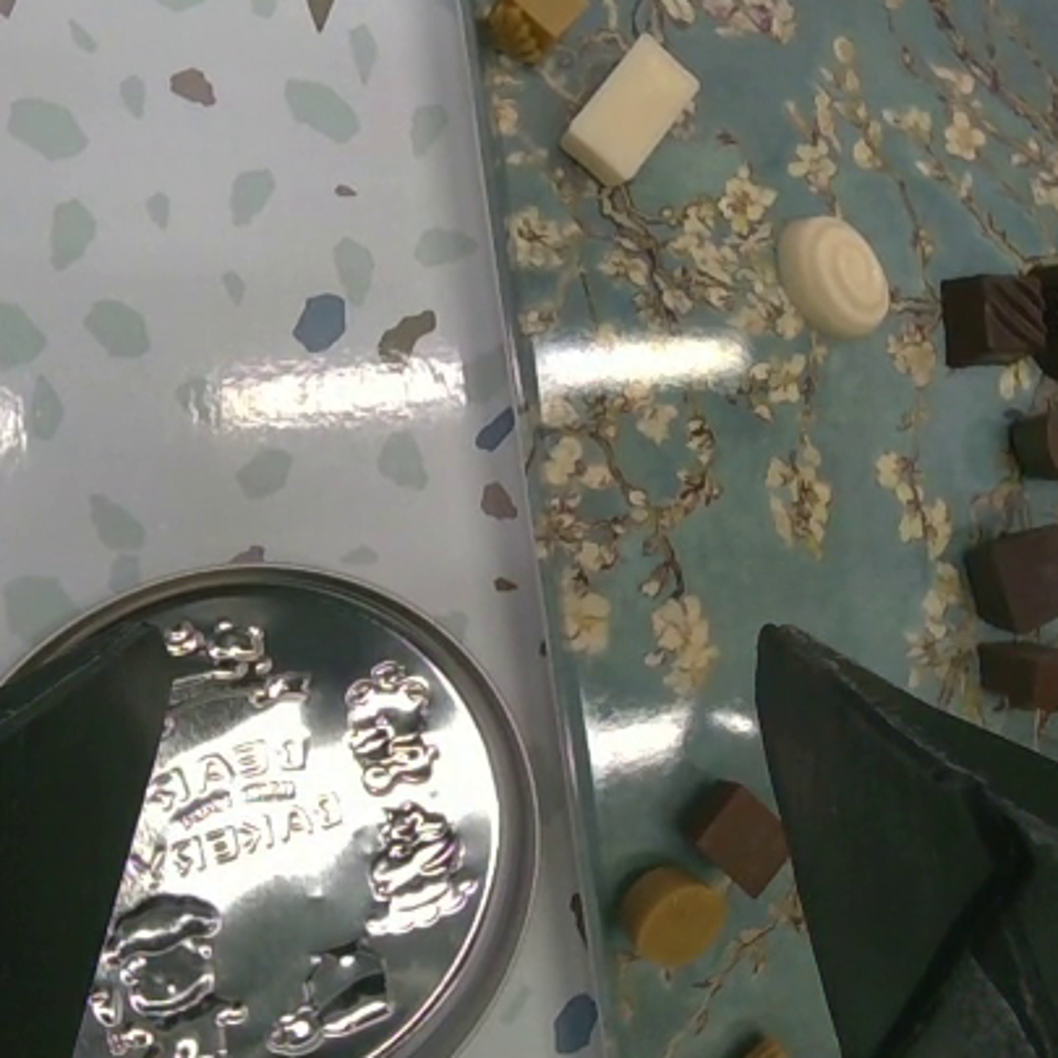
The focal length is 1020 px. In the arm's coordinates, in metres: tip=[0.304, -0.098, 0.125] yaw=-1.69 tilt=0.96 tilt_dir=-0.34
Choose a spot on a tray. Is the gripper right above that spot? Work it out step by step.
Tray: pixel (706, 442)
Where the gripper would land: (345, 612)
Error right in the image ≈ 0.099 m
Error up in the image ≈ 0.045 m
Image right, in the arm's axes = (cos(yaw), sin(yaw)) = (cos(-1.69), sin(-1.69)) = (-0.119, -0.993)
Image up, in the arm's axes = (-sin(yaw), cos(yaw)) = (0.993, -0.119)
Move = error right * image right + error up * image up = 0.099 * (-0.119, -0.993) + 0.045 * (0.993, -0.119) = (0.033, -0.104) m
Target = tip + move = (0.304, -0.098) + (0.033, -0.104) = (0.337, -0.202) m
Length of the move = sqrt(0.033^2 + (-0.104)^2) = 0.109 m
Lined up (within 0.02 m)? 0.109 >= 0.02, so no
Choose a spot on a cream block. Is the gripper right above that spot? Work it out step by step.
Cream block: pixel (630, 111)
Where the gripper would land: (345, 612)
Error right in the image ≈ 0.069 m
Error up in the image ≈ 0.129 m
Image right, in the arm's axes = (cos(yaw), sin(yaw)) = (cos(-1.69), sin(-1.69)) = (-0.119, -0.993)
Image up, in the arm's axes = (-sin(yaw), cos(yaw)) = (0.993, -0.119)
Move = error right * image right + error up * image up = 0.069 * (-0.119, -0.993) + 0.129 * (0.993, -0.119) = (0.120, -0.084) m
Target = tip + move = (0.304, -0.098) + (0.120, -0.084) = (0.424, -0.182) m
Length of the move = sqrt(0.120^2 + (-0.084)^2) = 0.146 m
Lined up (within 0.02 m)? 0.146 >= 0.02, so no
